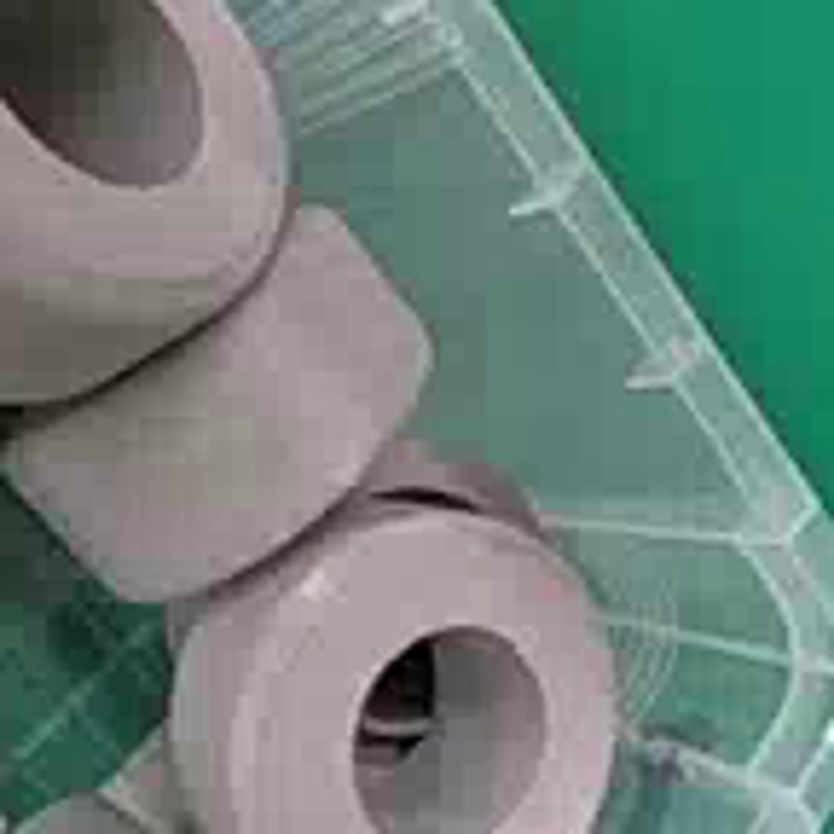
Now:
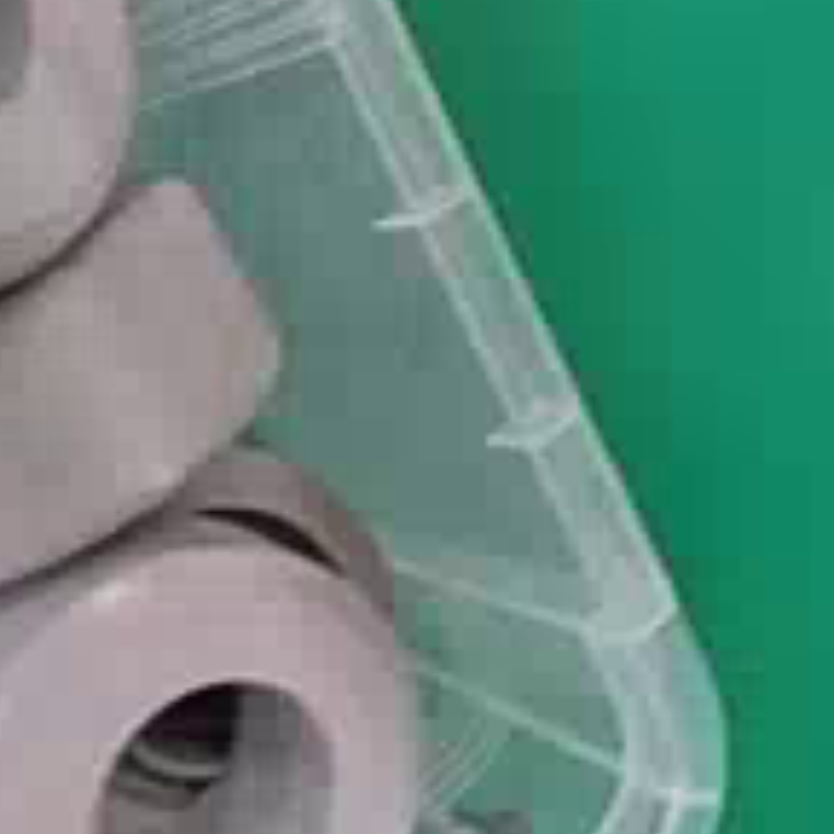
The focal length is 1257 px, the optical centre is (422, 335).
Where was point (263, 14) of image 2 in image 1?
[391, 46]
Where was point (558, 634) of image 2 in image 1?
[712, 548]
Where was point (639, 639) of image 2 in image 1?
[789, 538]
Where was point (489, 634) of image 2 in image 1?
[645, 564]
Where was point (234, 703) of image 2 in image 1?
[434, 662]
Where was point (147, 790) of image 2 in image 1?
[367, 751]
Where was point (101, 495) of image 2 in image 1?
[314, 481]
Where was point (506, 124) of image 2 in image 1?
hidden
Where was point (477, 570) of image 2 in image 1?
[629, 507]
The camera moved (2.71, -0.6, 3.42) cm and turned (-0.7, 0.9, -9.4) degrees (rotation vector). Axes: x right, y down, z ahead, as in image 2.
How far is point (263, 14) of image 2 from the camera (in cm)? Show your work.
In image 1: (391, 46)
Lens distortion: small
With the camera's turn undone = (391, 46) rotated by (0.7, -0.9, 9.4) degrees = (420, 27)
Shift in x = 420 - 263 = 157 px
Pixels from centre = 420 - 422 = -2 px
Depth = (focal length × move right - pixels from centre × move ahead) / shift = (1257 × 2.71 - (-2) × 3.42) / 157 = (3406.47 - (-6.84)) / 157 = 3413.31 / 157 = 21.7 cm
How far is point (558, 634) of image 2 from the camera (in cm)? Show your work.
In image 1: (712, 548)
Lens distortion: small
With the camera's turn undone = (712, 548) rotated by (0.7, -0.9, 9.4) degrees = (654, 574)
Shift in x = 654 - 558 = 96 px
Pixels from centre = 654 - 422 = 232 px
Depth = (focal length × move right - pixels from centre × move ahead) / shift = (1257 × 2.71 - 232 × 3.42) / 96 = (3406.47 - 793.44) / 96 = 2613.03 / 96 = 27.2 cm
